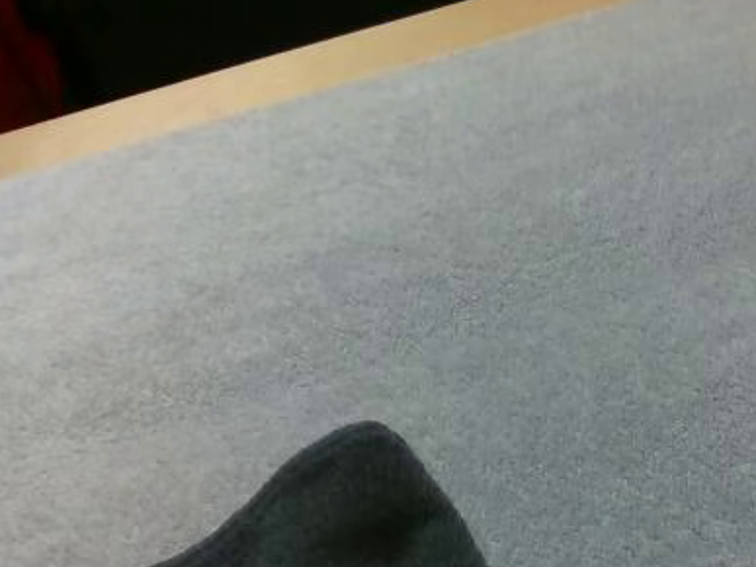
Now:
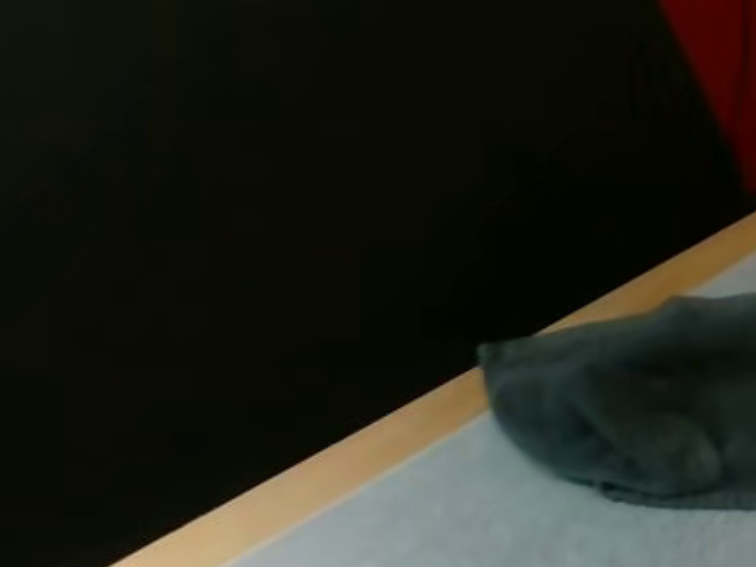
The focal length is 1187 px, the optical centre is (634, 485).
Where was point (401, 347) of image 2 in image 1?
out of view
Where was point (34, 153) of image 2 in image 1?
out of view
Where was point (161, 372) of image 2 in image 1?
out of view
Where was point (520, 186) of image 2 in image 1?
out of view
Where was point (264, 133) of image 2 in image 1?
out of view
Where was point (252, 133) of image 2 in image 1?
out of view
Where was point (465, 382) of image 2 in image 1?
out of view
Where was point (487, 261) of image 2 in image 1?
out of view
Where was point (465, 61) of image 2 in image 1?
out of view
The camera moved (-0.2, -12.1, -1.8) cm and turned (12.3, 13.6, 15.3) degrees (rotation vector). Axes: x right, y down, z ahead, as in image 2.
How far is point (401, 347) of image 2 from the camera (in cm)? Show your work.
Same point in image 1: out of view, so can't triangulate
Depth by eye ~ 112.8 cm
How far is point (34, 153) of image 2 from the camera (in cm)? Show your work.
Same point in image 1: out of view, so can't triangulate
Depth by eye ~ 87.1 cm
